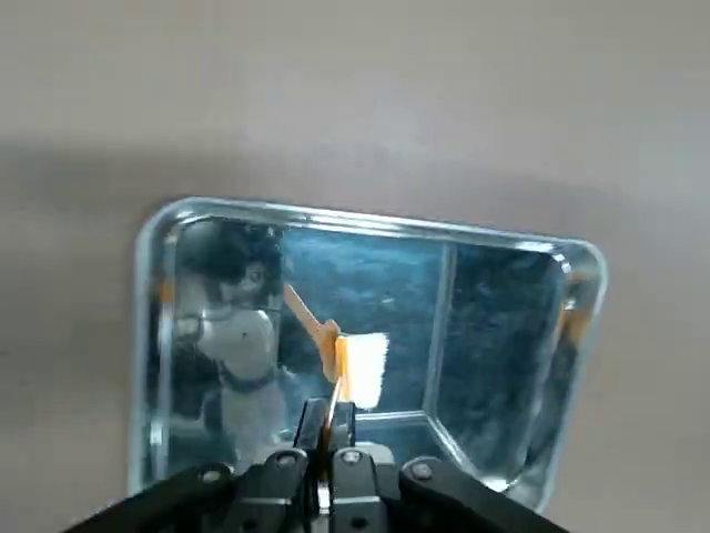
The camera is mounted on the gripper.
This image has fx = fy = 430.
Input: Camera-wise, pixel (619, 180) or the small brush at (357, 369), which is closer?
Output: the small brush at (357, 369)
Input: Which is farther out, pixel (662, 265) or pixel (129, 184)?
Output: pixel (662, 265)
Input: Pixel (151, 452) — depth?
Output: about 0.233 meters
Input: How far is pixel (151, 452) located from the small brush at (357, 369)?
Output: about 0.128 meters
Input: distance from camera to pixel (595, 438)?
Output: about 0.327 meters
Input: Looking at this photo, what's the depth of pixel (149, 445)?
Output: about 0.230 meters
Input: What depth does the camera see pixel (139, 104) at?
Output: about 0.204 meters
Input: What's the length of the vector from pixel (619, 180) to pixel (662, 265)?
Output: about 0.077 meters
